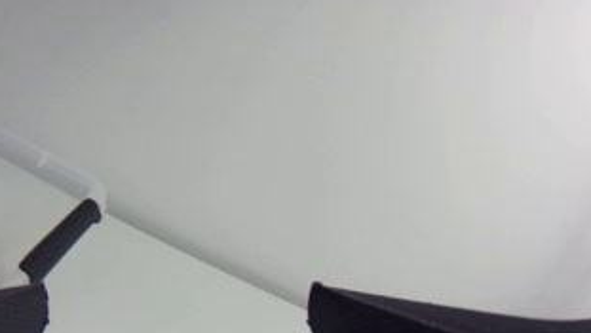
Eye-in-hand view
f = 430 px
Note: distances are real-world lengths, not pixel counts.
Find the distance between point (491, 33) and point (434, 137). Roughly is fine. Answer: That's roughly 17 cm.
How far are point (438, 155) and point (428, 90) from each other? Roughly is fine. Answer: ~9 cm
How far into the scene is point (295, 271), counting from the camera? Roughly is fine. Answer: Point (295, 271) sits about 66 cm away.
